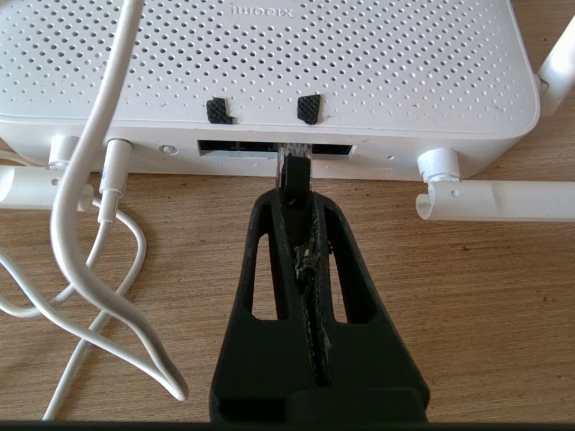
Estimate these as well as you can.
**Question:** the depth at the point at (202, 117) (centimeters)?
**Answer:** 13 cm

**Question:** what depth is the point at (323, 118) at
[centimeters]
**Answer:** 13 cm

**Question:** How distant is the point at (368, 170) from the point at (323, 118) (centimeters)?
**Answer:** 3 cm

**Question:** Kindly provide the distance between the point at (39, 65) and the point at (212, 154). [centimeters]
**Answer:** 7 cm

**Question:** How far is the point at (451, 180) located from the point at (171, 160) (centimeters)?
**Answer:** 10 cm

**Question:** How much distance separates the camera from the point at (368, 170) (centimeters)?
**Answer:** 15 cm

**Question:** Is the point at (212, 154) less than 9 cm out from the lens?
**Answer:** no

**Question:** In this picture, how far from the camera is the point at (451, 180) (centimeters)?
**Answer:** 14 cm

